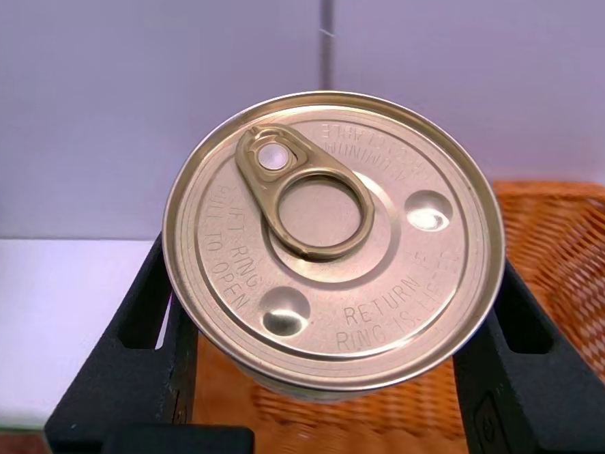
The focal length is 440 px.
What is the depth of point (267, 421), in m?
0.31
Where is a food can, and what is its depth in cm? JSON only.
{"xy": [333, 238], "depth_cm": 8.8}
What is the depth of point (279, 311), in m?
0.08
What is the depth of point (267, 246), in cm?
8.8
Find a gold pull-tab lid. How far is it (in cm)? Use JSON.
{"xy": [273, 166], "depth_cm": 9.5}
